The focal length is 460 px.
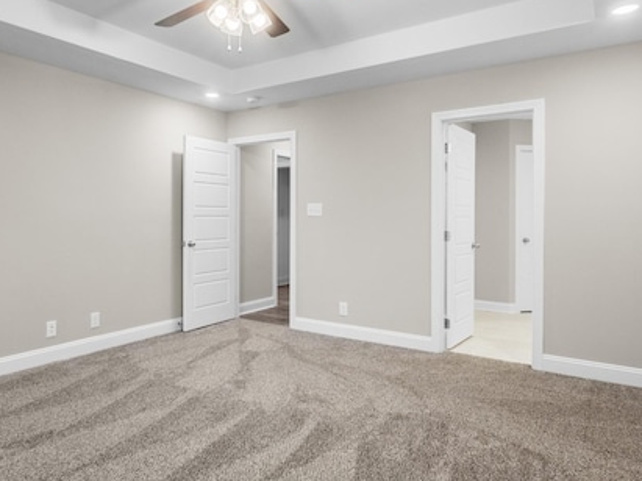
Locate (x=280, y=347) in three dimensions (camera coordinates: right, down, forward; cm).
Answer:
(-40, 100, 435)

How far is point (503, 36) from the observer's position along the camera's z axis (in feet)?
11.1

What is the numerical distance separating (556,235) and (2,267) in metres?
4.39

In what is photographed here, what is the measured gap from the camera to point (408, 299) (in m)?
4.49

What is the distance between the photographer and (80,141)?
384 centimetres

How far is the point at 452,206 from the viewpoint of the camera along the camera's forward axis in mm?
4450

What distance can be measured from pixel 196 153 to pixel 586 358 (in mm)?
3983

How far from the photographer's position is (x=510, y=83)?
3.97 metres

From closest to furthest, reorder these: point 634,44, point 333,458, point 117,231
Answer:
point 333,458 < point 634,44 < point 117,231

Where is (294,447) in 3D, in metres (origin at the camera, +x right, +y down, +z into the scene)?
(-0.16, 1.10, 2.49)

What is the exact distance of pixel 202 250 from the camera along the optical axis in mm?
4967

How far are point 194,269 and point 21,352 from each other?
1823 millimetres

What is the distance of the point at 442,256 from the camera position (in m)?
4.38

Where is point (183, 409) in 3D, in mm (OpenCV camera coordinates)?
(-887, 1075, 2883)

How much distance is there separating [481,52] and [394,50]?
67cm

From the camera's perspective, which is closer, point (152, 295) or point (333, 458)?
point (333, 458)

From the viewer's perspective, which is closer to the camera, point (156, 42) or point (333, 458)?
point (333, 458)

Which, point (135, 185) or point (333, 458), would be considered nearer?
point (333, 458)

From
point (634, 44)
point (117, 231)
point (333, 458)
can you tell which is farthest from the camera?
point (117, 231)

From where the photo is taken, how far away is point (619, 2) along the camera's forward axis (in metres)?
2.90

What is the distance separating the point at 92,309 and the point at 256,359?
1.59m

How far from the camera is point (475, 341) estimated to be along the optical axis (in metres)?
4.86

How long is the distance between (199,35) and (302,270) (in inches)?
102
